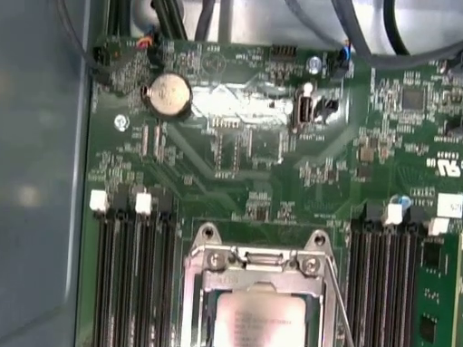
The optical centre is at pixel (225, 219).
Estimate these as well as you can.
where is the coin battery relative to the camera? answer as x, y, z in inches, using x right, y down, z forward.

(-1.1, -2.4, 6.8)

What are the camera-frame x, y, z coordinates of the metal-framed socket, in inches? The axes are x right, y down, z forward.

(-0.6, 1.7, 7.0)

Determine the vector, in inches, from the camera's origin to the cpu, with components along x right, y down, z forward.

(0.7, 1.9, 6.7)

